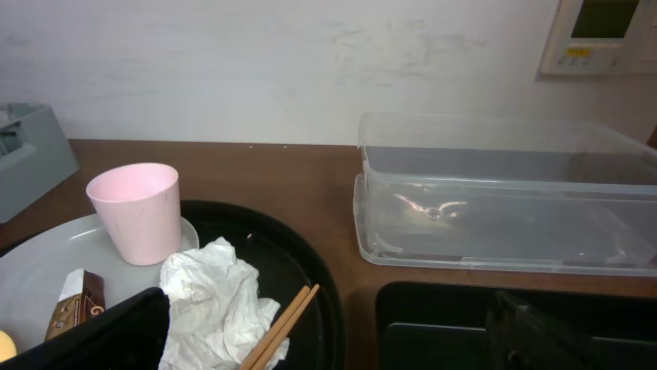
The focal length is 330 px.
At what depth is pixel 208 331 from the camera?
24.8cm

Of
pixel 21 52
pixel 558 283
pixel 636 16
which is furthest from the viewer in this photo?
pixel 21 52

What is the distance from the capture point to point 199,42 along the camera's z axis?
549mm

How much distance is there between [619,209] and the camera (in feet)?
0.986

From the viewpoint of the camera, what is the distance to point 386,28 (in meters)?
0.530

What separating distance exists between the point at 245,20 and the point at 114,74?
0.258 m

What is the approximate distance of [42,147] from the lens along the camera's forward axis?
46.6 cm

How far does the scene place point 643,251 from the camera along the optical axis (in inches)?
13.13

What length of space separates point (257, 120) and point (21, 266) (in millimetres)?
392

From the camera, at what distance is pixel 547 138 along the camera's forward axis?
17.70 inches

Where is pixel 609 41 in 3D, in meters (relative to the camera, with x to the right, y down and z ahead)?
(0.444, -0.222, 0.516)

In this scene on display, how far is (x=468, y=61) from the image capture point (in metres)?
0.549

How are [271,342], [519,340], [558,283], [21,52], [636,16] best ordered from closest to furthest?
1. [519,340]
2. [271,342]
3. [558,283]
4. [636,16]
5. [21,52]

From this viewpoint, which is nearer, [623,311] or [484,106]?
[623,311]

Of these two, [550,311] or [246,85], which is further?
[246,85]

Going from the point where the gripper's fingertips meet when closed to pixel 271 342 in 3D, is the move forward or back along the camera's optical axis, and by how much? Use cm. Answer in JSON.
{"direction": "forward", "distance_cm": 15.7}

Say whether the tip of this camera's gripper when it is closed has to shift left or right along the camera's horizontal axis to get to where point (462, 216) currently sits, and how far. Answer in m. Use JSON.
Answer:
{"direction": "right", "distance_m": 0.132}

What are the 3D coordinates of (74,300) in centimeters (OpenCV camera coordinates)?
(-18.6, 8.6, 24.4)

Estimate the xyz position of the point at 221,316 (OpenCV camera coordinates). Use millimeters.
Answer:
(-81, 103, 258)

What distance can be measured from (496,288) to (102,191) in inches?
14.19

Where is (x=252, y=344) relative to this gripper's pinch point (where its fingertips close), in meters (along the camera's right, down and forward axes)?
(-0.055, 0.086, 0.155)

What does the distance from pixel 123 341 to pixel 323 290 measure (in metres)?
0.236

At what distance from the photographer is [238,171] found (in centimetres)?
53.3

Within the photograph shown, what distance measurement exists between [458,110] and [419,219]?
34.4 cm

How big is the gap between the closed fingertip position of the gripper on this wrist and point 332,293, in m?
0.206

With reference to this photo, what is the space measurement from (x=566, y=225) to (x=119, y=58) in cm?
68.5
